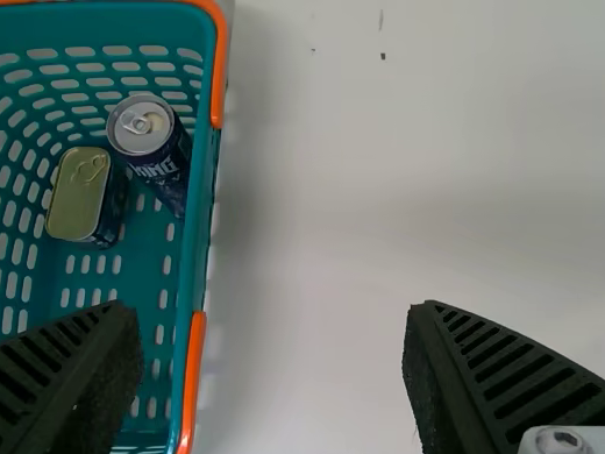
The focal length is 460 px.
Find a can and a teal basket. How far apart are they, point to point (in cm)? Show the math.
Can: pixel (143, 126), depth: about 35.3 cm
Teal basket: pixel (197, 233), depth: about 27.9 cm
Difference across the image: about 10.8 cm
Depth difference = 35.3 - 27.9 = 7.4 cm
Total distance = sqrt(difference across the image^2 + depth difference^2) = sqrt(10.8^2 + 7.4^2) = 13.1 cm
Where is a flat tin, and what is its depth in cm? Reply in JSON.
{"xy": [78, 196], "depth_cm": 45.7}
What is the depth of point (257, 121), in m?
0.365
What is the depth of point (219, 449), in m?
0.309
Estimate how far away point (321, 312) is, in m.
0.327
